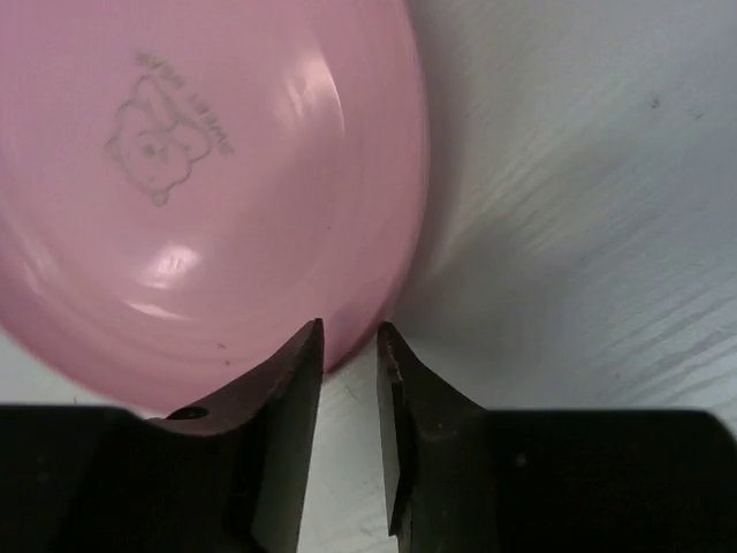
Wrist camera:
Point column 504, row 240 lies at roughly 5.2in from the camera.
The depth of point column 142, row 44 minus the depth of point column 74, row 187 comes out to -1.1in.
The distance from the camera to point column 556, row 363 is 5.2in.
